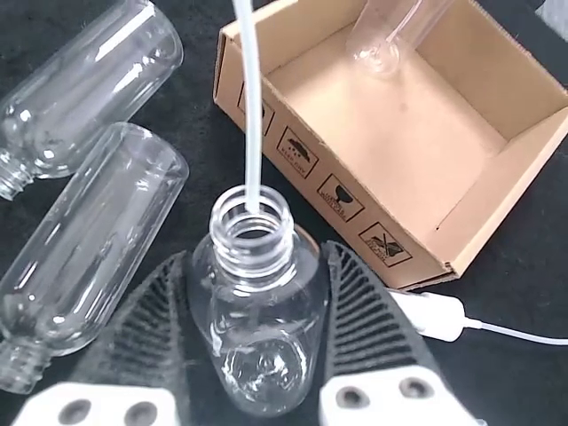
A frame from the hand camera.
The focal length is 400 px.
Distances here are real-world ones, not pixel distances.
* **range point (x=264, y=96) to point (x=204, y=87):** 6.0 cm.
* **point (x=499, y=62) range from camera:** 25.3 cm.
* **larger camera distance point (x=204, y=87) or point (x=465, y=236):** Point (x=204, y=87).
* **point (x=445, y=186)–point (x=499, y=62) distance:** 8.5 cm.
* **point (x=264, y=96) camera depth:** 19.6 cm.
